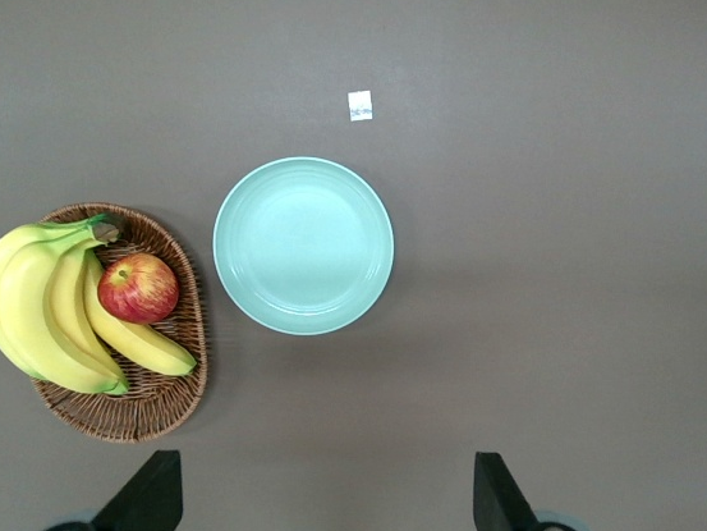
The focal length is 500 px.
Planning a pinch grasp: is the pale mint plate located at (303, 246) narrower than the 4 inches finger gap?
No
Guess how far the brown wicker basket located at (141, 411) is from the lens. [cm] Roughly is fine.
59 centimetres
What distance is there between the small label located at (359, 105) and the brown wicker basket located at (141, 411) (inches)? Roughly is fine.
17 inches
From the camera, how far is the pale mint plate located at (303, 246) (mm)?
565 millimetres
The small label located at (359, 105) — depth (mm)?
539 millimetres
